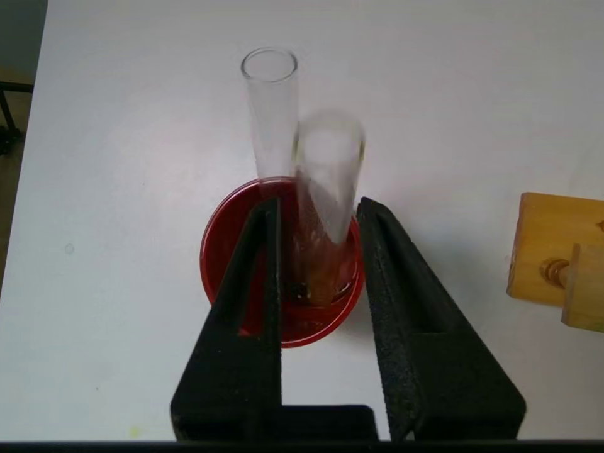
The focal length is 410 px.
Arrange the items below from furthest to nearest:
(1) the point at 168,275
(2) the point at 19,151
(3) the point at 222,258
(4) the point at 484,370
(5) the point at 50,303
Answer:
(2) the point at 19,151 > (5) the point at 50,303 > (1) the point at 168,275 > (3) the point at 222,258 > (4) the point at 484,370

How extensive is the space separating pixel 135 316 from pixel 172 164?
0.122 metres

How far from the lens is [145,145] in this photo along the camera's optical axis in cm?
31.9

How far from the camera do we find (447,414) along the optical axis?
66mm

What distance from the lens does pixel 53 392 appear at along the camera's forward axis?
327 millimetres

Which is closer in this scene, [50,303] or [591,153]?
[591,153]

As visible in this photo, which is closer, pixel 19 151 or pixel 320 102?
pixel 320 102

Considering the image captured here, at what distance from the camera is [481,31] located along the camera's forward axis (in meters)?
0.267

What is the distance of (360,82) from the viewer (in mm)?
284

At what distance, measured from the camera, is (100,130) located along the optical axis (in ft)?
1.080

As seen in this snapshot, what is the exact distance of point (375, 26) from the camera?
0.929ft

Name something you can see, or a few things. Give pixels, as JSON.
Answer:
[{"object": "emptied tube", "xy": [329, 182]}]

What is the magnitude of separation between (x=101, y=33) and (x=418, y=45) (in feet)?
0.851

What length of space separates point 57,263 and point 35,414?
12.9 centimetres

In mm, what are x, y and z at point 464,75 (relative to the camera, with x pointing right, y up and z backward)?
(106, 99, -268)

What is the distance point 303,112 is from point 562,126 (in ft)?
0.541

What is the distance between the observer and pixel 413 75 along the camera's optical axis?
0.904 ft

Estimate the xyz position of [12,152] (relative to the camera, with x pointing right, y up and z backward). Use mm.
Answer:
(-992, 253, -1338)
